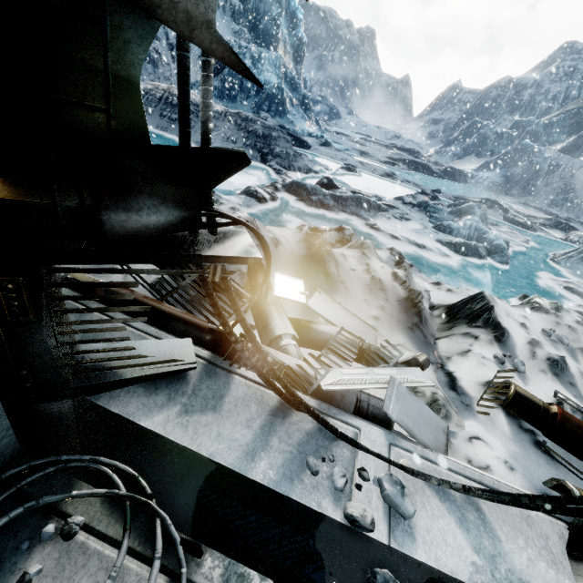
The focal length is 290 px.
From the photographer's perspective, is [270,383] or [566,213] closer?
[270,383]

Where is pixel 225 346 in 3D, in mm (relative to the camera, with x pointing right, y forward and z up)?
(-462, 2039, -386)

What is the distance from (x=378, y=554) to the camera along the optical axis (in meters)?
1.31

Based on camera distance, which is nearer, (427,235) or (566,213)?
(427,235)

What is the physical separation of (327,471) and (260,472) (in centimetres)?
36

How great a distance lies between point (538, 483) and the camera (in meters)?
2.09

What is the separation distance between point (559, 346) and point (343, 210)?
7.30 metres

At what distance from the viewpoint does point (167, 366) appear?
169cm

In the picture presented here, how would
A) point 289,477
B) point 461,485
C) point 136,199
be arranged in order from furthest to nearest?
point 461,485 > point 289,477 > point 136,199

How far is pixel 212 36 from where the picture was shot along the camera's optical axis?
3.14ft

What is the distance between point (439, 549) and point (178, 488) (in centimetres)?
126

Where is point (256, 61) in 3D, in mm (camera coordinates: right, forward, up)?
(-2953, 24547, 19369)

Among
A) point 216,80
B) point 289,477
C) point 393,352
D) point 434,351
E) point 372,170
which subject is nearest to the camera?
point 289,477

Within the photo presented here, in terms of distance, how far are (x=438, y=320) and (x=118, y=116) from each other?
14.5 ft

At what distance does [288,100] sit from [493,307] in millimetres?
27224

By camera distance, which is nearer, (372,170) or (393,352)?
(393,352)

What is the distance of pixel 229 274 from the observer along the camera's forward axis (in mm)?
1459

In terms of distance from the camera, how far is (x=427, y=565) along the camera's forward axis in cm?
132

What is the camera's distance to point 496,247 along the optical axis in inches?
404

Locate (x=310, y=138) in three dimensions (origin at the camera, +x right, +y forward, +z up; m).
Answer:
(1.41, 22.03, 11.60)

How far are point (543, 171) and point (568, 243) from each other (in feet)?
71.9

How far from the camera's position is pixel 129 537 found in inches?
43.9

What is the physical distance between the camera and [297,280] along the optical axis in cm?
325
